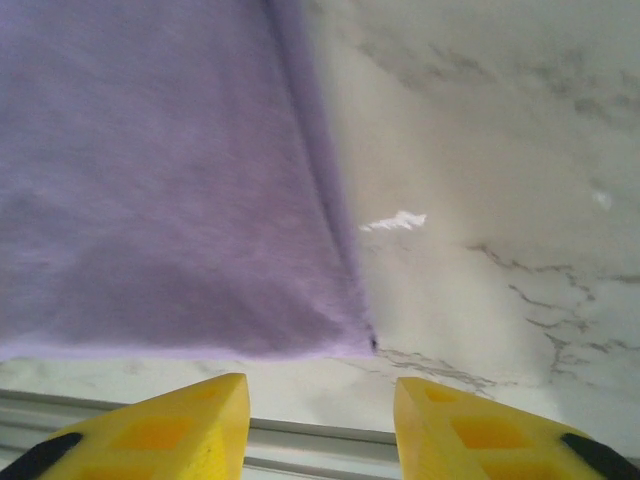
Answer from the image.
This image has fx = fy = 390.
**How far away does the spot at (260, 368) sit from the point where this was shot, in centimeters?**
16.5

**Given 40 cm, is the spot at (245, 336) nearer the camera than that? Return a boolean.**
True

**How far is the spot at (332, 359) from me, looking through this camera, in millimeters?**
150

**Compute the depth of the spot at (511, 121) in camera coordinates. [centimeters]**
9.5

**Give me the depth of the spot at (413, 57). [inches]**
3.7

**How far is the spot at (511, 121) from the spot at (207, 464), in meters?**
0.098

